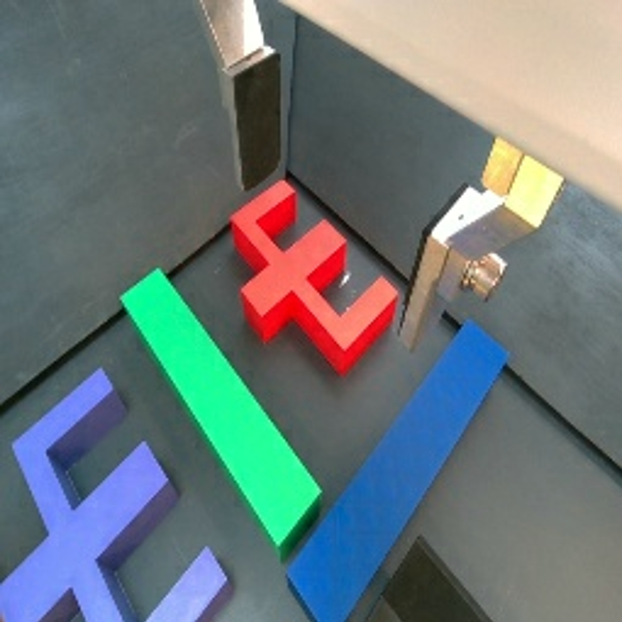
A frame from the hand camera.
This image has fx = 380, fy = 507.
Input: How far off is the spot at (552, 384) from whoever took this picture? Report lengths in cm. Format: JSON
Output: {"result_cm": 30.3}
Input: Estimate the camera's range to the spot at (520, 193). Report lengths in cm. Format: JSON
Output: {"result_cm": 9.3}
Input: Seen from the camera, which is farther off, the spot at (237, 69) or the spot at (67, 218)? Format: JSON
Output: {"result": "spot at (67, 218)"}
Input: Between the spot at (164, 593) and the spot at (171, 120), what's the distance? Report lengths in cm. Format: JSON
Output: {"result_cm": 29.9}
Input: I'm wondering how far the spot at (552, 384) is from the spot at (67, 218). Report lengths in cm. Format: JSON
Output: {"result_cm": 40.9}
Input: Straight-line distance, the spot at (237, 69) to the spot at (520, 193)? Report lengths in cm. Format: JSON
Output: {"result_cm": 8.7}
